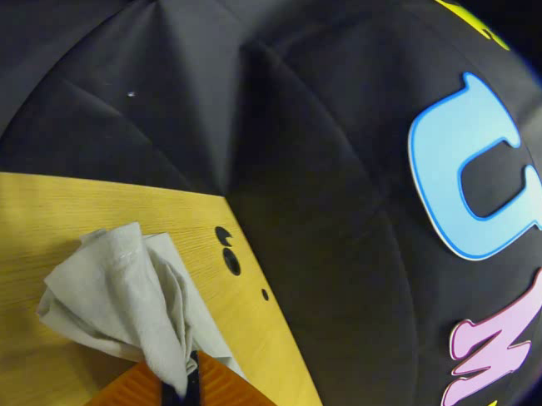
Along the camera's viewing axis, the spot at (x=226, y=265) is 37.0 cm out.
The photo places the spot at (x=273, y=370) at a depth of 32.4 cm.
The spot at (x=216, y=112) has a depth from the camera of 39.4 cm.
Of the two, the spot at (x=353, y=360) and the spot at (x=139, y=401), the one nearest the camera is the spot at (x=139, y=401).
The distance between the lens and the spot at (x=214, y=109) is 39.1 cm.
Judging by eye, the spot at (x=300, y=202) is 40.2 cm from the camera.
